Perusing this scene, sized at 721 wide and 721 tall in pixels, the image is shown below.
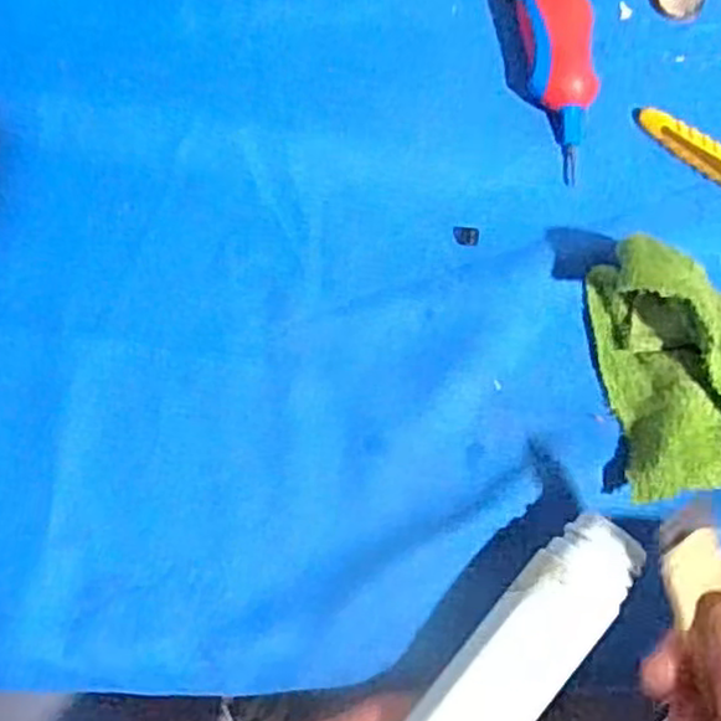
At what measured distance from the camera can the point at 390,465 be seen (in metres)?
0.34

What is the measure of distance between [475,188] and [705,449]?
147mm

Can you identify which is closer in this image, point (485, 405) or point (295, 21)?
point (485, 405)

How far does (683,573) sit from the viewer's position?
27.4 centimetres

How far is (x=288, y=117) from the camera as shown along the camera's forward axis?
388mm

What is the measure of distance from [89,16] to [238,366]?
0.594 feet

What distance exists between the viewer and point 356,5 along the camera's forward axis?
0.41 meters

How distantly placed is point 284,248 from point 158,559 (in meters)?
0.14

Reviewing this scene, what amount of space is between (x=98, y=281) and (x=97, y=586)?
12.7cm

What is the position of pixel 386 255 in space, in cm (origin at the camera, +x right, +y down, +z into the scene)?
(1.1, -4.5, 36.9)

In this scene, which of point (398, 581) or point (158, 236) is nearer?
point (398, 581)

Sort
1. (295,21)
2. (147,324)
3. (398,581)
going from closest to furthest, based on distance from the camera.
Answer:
(398,581)
(147,324)
(295,21)

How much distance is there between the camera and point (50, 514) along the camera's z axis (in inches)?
13.27

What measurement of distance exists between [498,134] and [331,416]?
14.8 centimetres

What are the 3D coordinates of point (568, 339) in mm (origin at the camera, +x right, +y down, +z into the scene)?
(87, -8, 356)

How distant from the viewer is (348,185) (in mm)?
379

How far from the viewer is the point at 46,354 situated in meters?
0.36

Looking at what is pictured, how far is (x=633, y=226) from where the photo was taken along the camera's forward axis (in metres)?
0.37

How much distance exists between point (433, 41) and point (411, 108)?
0.122 ft

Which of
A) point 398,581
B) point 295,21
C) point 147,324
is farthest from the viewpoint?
point 295,21

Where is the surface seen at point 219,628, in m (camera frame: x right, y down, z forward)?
(-0.055, 0.105, 0.328)

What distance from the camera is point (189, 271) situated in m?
0.37
